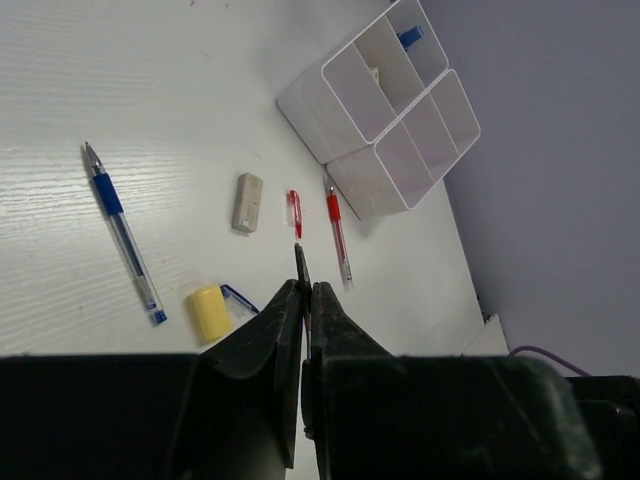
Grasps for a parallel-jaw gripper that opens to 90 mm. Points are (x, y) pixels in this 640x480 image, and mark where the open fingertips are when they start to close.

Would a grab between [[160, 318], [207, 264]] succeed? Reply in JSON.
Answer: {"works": false, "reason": "slips"}

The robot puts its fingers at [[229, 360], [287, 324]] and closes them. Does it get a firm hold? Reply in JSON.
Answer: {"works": false, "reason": "misses"}

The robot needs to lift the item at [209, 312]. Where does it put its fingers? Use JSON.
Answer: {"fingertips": [[182, 321], [228, 300]]}

